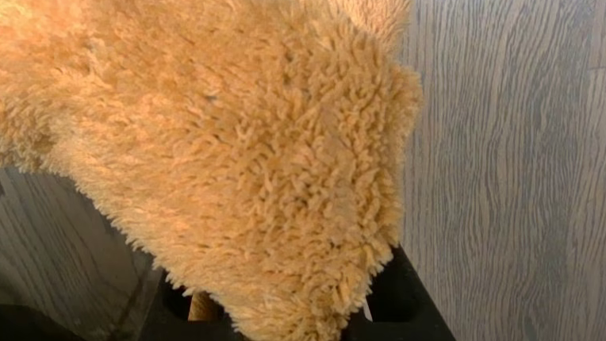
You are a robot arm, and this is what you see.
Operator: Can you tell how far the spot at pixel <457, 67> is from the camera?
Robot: The spot at pixel <457, 67> sits 46 cm from the camera.
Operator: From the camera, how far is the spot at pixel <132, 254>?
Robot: In this image, the depth of the spot at pixel <132, 254> is roughly 50 cm.
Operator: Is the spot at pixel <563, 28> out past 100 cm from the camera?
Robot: no
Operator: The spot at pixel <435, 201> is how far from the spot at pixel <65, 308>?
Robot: Going straight from the spot at pixel <65, 308> to the spot at pixel <435, 201> covers 40 cm.
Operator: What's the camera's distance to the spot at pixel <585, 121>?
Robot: Relative to the camera, the spot at pixel <585, 121> sits at a depth of 50 cm.
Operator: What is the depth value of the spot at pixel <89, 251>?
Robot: The camera sees the spot at pixel <89, 251> at a depth of 49 cm.
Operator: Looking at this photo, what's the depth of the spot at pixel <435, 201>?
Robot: From where the picture was taken, the spot at pixel <435, 201> is about 51 cm away.
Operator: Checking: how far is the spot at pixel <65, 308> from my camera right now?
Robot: The range from the camera to the spot at pixel <65, 308> is 52 cm.
